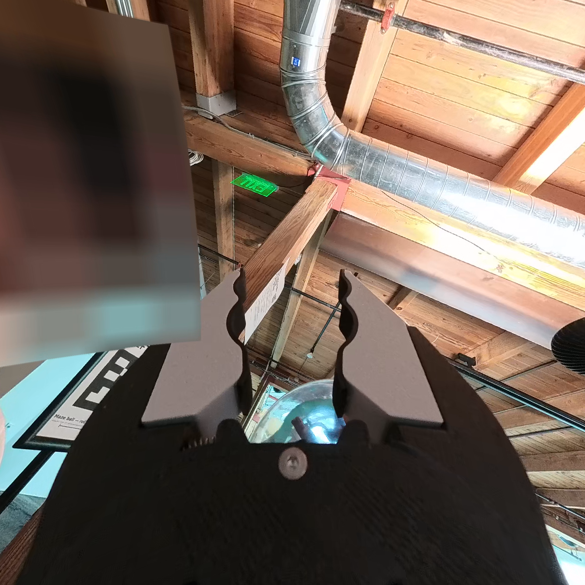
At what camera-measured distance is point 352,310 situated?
9.9 centimetres

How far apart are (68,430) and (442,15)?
265.1 centimetres

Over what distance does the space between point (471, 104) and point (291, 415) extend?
2.421 meters

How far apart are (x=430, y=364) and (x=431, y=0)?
7.924ft

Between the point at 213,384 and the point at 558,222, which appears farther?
the point at 558,222

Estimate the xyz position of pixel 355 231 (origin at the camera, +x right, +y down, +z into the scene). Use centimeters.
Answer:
(49.1, -47.9, 192.5)

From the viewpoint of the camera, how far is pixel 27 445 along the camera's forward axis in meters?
0.495

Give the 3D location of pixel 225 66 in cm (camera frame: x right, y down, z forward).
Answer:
(-55.8, -186.9, 203.0)

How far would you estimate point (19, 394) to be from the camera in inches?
92.66

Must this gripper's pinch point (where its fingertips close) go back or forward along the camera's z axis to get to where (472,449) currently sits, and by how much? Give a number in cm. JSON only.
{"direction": "back", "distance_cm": 9.7}

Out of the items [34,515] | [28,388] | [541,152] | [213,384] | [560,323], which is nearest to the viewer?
[213,384]

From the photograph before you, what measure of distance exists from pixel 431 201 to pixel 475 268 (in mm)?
816

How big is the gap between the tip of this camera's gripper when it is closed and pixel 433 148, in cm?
243.6

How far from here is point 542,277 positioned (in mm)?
1784

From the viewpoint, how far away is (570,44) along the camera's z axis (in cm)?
140.1

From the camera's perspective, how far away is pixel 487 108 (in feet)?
5.586

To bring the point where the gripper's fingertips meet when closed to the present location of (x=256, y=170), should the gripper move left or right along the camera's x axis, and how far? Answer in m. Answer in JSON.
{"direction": "left", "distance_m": 0.308}

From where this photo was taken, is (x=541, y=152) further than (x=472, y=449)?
Yes

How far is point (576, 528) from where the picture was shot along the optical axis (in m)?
4.496

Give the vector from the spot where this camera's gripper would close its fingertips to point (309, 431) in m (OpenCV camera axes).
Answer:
(0.014, 0.125, 0.042)

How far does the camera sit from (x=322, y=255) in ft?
10.552

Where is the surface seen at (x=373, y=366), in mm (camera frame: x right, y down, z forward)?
(25, 23, 75)

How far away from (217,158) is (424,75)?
167.4 centimetres

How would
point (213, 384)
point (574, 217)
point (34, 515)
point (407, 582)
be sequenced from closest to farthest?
point (407, 582), point (213, 384), point (34, 515), point (574, 217)

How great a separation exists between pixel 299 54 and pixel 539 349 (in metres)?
3.788

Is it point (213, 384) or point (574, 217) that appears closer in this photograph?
point (213, 384)

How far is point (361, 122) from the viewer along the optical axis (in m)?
1.889
